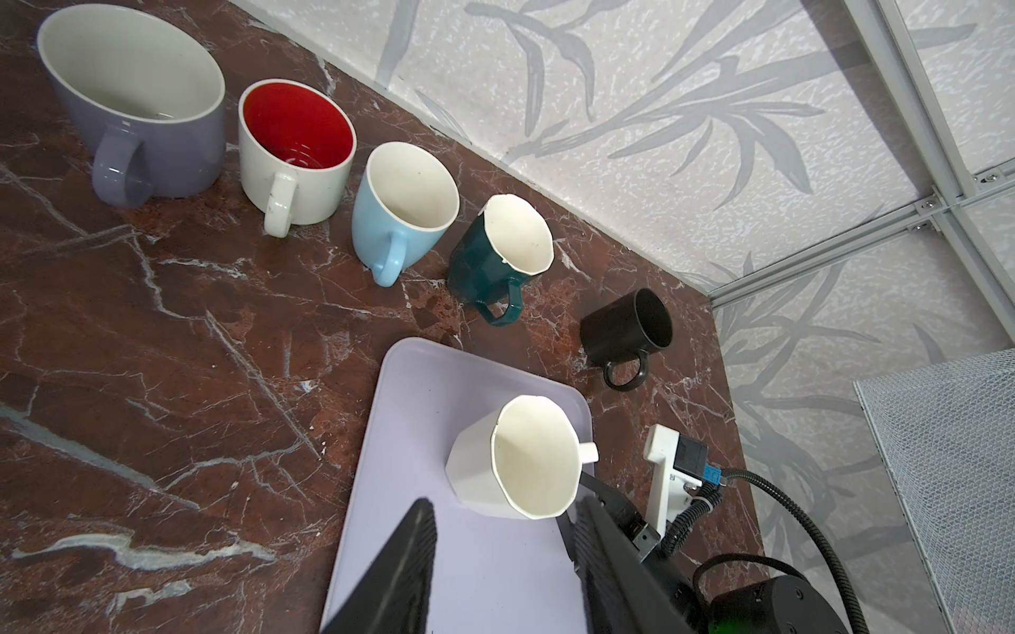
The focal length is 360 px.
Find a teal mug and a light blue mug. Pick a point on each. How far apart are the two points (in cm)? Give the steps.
Teal mug: at (516, 247), depth ≈ 37.3 cm
Light blue mug: at (407, 196), depth ≈ 35.3 cm
Difference across the image ≈ 11.7 cm
Depth difference = 37.3 - 35.3 = 2.0 cm
Straight-line distance = √(difference across the image² + depth difference²) = √(11.7² + 2.0²) = 11.9 cm
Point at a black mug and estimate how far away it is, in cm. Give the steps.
Position in the image: (629, 328)
Edges: (592, 362), (670, 318)
Apparent size = √((670 - 592)² + (362 - 318)²) = 90 px
Real size ≈ 12.1 cm
Distance = focal length × real size / apparent size = 360 × 12.1 / 90 = 48.4 cm
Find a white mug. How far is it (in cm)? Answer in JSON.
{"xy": [530, 474], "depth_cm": 31.3}
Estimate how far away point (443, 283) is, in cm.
41.6
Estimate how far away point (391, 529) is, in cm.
29.7
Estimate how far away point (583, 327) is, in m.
0.519
